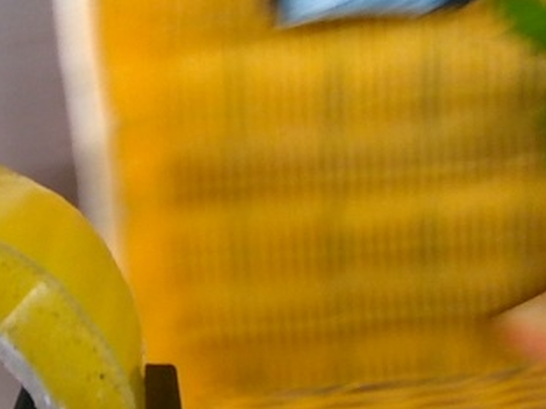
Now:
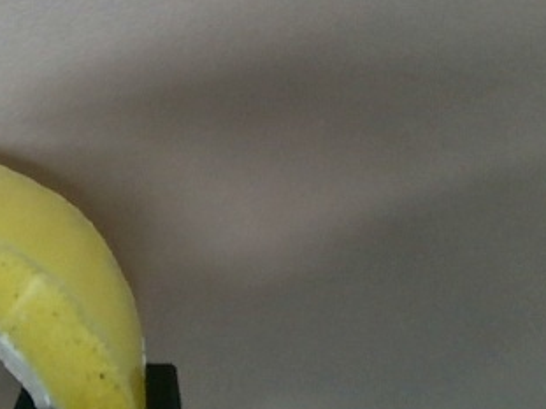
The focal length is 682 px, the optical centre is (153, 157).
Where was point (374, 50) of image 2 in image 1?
out of view
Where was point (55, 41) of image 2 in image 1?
out of view
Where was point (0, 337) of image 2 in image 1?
moved
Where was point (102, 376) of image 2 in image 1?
moved
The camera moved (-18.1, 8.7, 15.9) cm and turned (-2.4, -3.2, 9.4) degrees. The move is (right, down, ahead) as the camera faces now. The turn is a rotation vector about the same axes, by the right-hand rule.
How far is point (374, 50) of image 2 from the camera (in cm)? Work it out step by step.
In image 1: out of view, so can't triangulate
Estimated depth ≈ 17.4 cm
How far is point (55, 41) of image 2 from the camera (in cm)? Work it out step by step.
In image 1: out of view, so can't triangulate
Estimated depth ≈ 17.8 cm
